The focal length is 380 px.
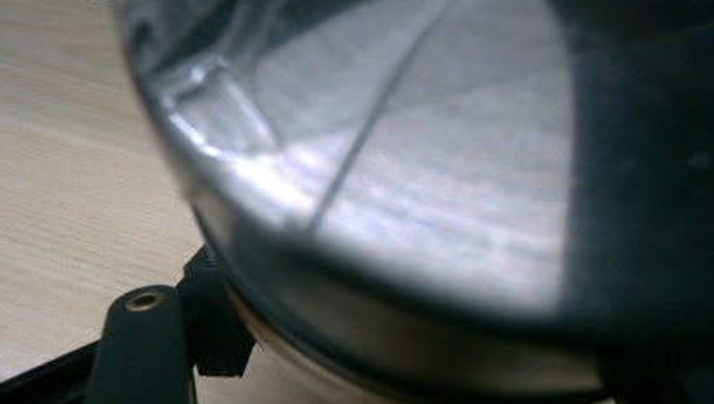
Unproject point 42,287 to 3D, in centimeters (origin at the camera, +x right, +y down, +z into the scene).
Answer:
(-15.3, 4.2, 18.1)

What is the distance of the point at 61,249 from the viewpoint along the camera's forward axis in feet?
0.634

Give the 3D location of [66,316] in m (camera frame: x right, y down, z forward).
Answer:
(-0.136, 0.054, 0.173)

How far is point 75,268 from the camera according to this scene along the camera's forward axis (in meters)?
0.187

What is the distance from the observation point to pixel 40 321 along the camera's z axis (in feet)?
0.559

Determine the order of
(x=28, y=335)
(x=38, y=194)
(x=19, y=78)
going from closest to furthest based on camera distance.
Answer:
(x=28, y=335) < (x=38, y=194) < (x=19, y=78)

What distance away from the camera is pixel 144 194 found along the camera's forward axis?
0.713ft

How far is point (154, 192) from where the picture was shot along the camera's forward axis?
218mm

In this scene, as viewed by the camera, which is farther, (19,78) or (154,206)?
(19,78)

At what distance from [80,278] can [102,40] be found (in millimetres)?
220

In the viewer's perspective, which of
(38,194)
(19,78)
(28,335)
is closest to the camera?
(28,335)

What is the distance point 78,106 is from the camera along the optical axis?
0.258 m

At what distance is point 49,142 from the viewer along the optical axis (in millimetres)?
237

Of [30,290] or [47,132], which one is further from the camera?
[47,132]

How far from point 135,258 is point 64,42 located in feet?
0.745

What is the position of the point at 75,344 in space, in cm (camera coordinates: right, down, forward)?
(-12.6, 6.4, 16.5)

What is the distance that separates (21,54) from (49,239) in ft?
0.620

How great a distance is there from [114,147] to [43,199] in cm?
4.9

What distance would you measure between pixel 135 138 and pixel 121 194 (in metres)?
0.045

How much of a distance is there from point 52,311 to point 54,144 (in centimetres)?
11.9

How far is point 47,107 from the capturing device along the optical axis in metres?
0.254

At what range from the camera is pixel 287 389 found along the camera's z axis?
0.160 metres

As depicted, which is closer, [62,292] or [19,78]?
[62,292]
